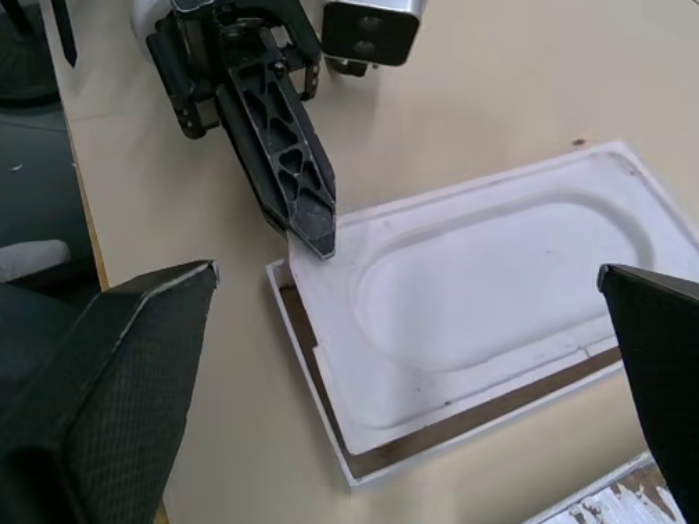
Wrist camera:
the white box at <412, 440> camera depth (cm): 20.4
pixel <350, 387> distance from lens (cm): 21.4
